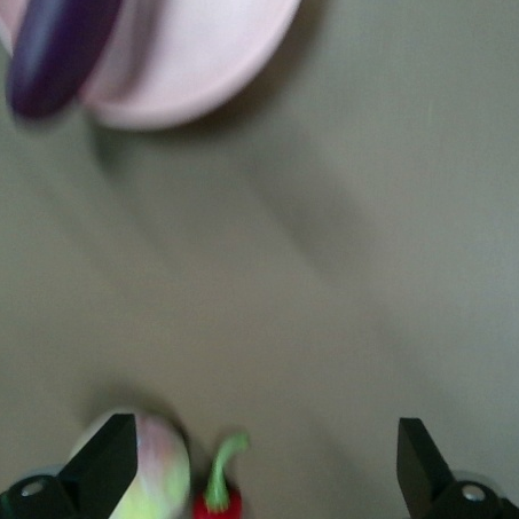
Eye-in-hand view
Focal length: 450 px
end effector tip to the long purple eggplant distance (mm) ... 222
lateral gap from the gripper to the pink plate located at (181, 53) (mm) ... 56 left
camera depth of the red chili pepper located at (217, 510) (mm) ... 303
